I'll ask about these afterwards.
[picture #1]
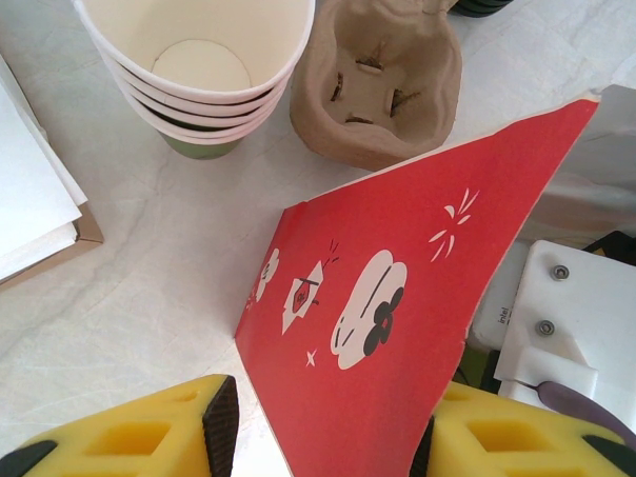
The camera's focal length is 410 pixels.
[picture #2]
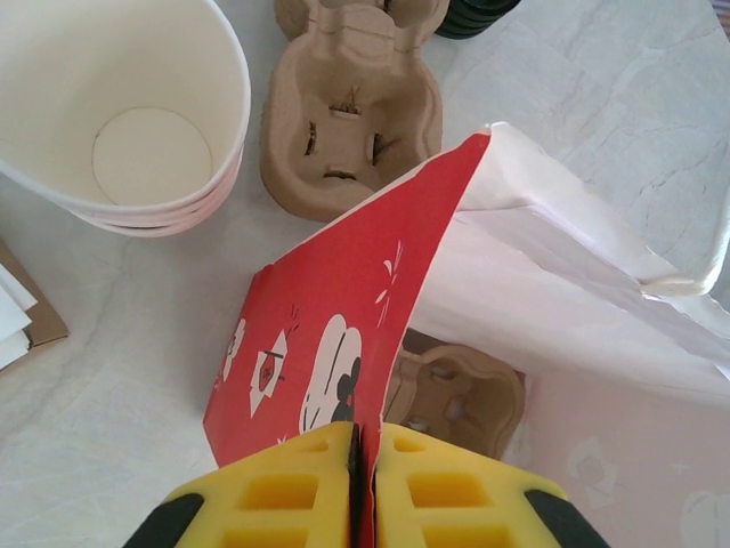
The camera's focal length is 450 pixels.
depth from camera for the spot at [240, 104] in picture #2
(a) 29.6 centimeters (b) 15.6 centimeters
(b)
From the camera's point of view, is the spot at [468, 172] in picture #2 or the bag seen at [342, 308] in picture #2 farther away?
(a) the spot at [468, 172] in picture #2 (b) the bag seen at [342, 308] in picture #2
(b)
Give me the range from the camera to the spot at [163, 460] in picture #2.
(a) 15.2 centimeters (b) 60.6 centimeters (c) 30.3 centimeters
(c)
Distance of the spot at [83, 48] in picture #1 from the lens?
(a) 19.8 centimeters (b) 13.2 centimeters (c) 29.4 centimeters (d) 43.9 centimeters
(c)
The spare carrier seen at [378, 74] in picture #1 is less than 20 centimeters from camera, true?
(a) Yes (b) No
(b)
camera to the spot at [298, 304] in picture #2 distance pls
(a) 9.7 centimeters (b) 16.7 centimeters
(b)
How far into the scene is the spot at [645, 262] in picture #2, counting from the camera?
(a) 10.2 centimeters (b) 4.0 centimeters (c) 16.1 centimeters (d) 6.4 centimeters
(a)
